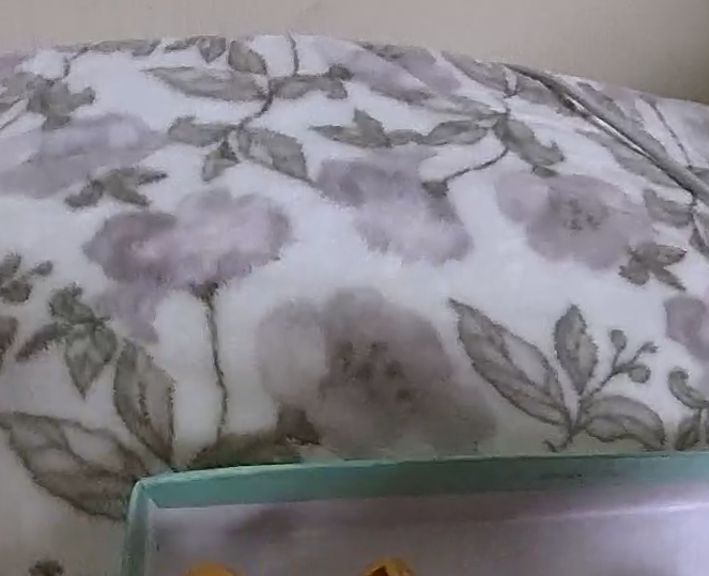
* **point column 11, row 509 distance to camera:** 6 in
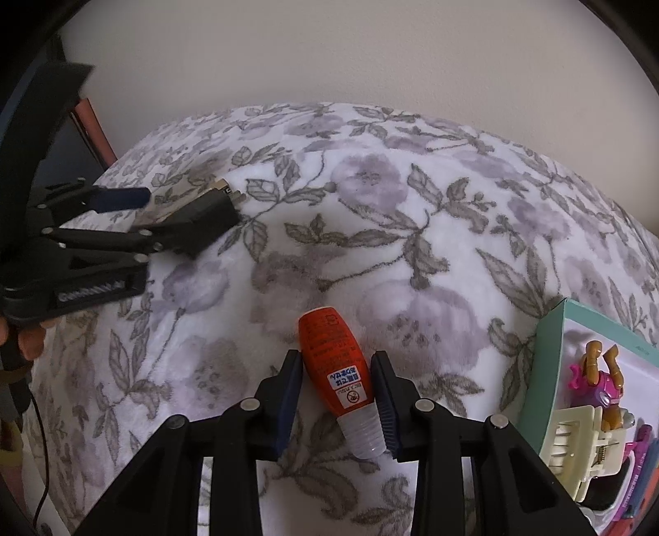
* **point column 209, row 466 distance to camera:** 4 in
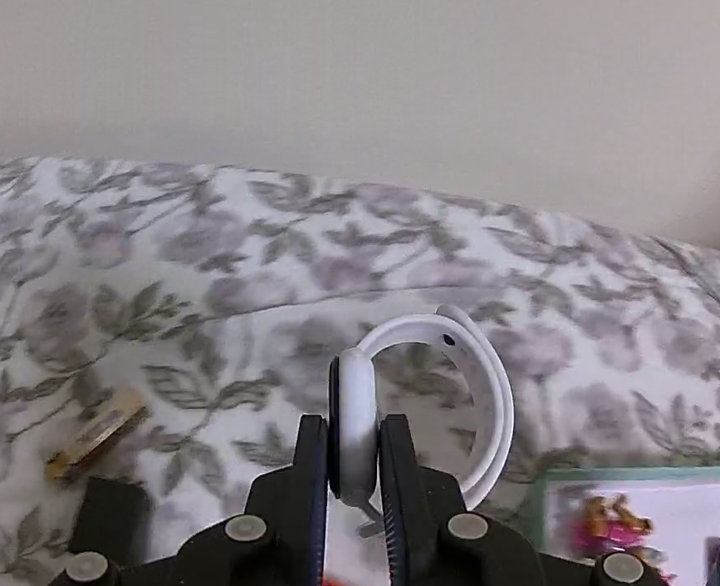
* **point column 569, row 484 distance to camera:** 11 in
